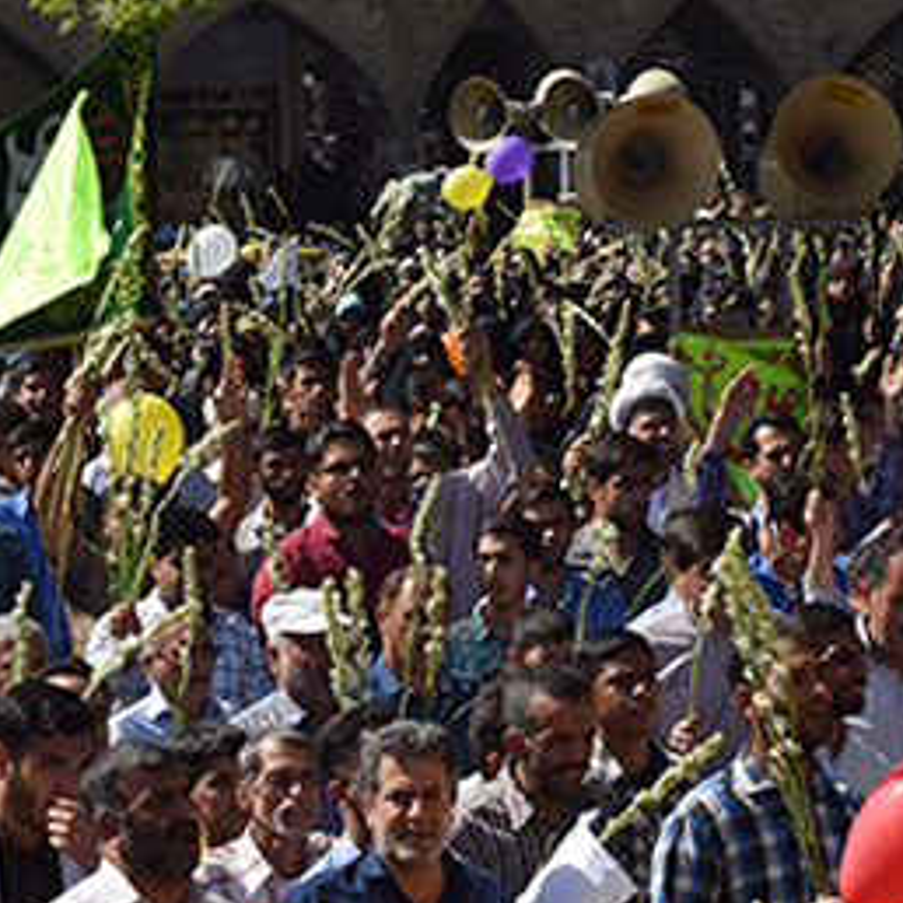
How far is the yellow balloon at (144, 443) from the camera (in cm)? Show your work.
Opposite edges: (150, 392), (150, 482)
Real size ≈ 25.6 cm
Size in pixels = 482 - 392 = 90 px
Focal length ≈ 3670 px
Depth = focal length · real size / size in pixels = 3670 · 25.6 / 90 = 1043.9 cm
